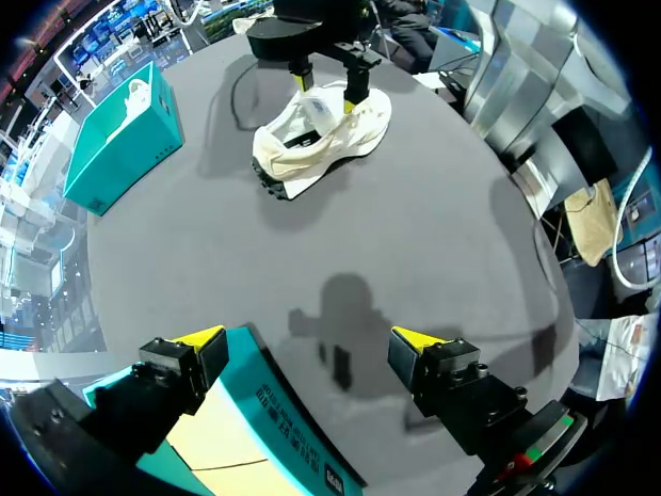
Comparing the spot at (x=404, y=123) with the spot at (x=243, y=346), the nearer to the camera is the spot at (x=243, y=346).
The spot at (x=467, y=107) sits 64.5 cm from the camera.
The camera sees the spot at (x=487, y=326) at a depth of 30.0 cm.
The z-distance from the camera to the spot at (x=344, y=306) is 31.0 cm.
